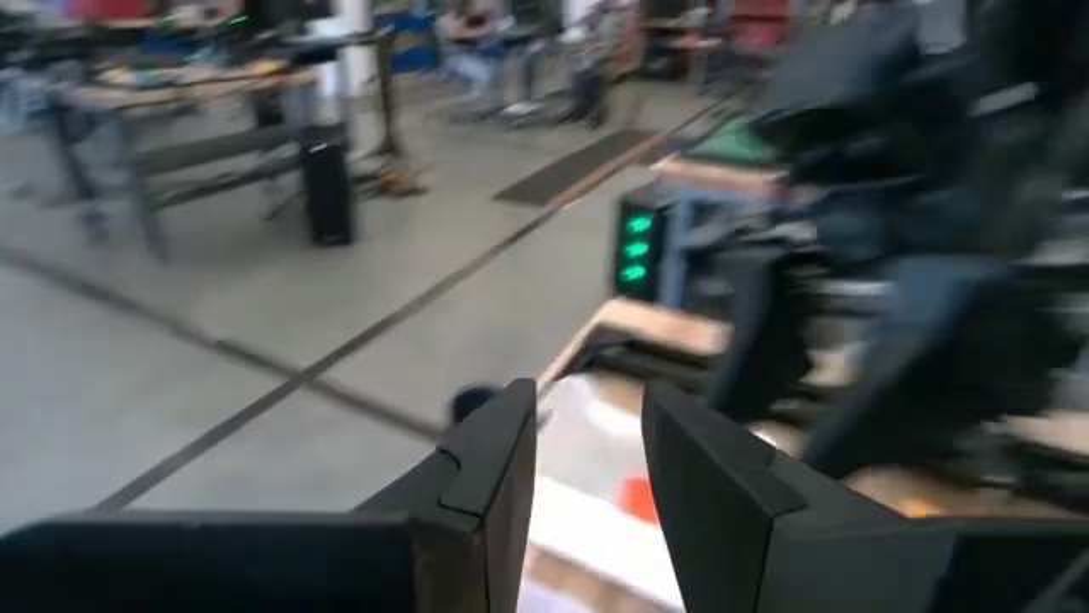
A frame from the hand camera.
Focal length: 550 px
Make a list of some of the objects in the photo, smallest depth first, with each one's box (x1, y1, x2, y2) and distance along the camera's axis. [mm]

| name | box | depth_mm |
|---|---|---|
| wooden workbench | [526, 300, 1089, 613] | 511 |
| wooden workbench | [652, 153, 783, 201] | 1539 |
| black computer tower | [609, 184, 672, 303] | 2401 |
| wooden workbench | [22, 61, 318, 111] | 2649 |
| black computer tower | [299, 126, 356, 247] | 3061 |
| dark floor mat | [495, 129, 662, 206] | 4283 |

